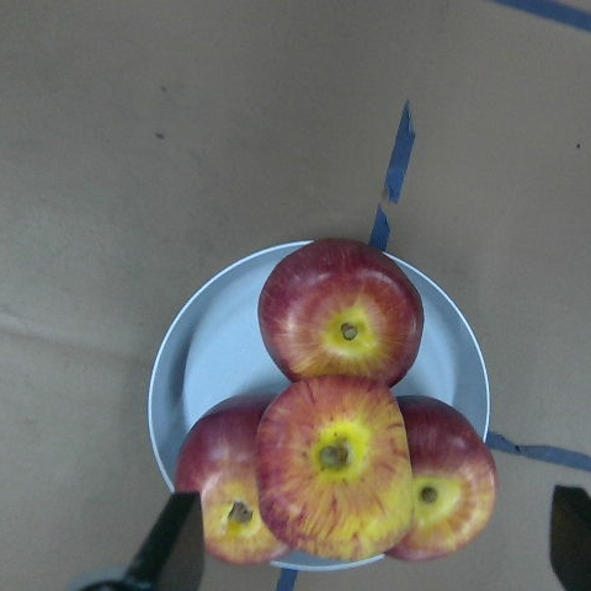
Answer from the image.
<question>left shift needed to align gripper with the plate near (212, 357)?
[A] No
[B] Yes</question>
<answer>[B]</answer>
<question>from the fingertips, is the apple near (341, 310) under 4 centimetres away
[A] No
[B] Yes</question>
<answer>[A]</answer>
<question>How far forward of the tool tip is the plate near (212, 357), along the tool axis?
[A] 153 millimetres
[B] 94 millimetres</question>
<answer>[A]</answer>
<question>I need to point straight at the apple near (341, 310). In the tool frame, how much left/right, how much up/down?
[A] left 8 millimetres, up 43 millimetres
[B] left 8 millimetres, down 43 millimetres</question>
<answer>[A]</answer>
